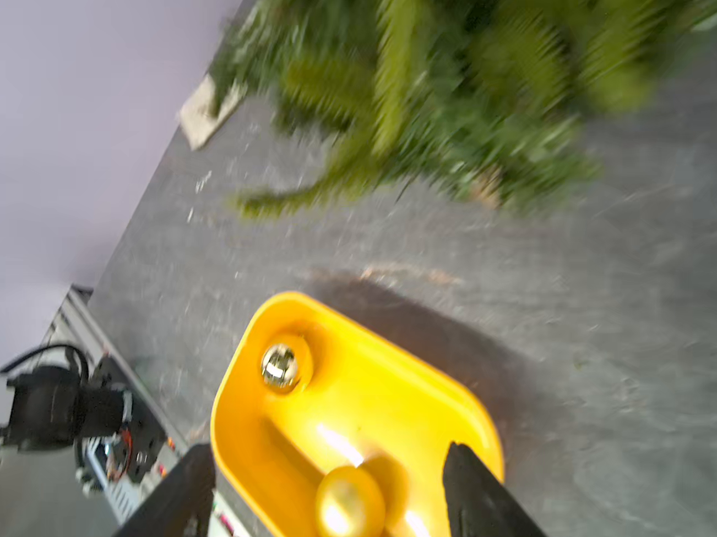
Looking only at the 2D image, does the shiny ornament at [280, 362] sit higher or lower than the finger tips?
In the 2D image, the shiny ornament at [280, 362] appears higher than the finger tips.
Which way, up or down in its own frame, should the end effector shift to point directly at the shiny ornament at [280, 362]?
Move the gripper down.
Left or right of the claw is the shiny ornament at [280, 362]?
Hmm, left.
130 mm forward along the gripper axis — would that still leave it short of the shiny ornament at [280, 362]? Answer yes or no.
yes
